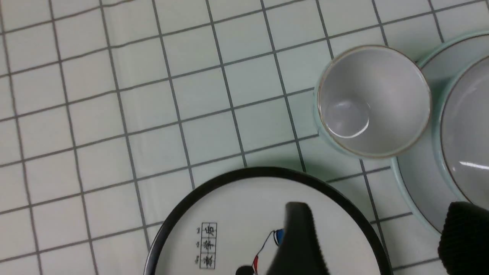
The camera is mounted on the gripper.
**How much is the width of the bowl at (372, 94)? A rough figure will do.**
7cm

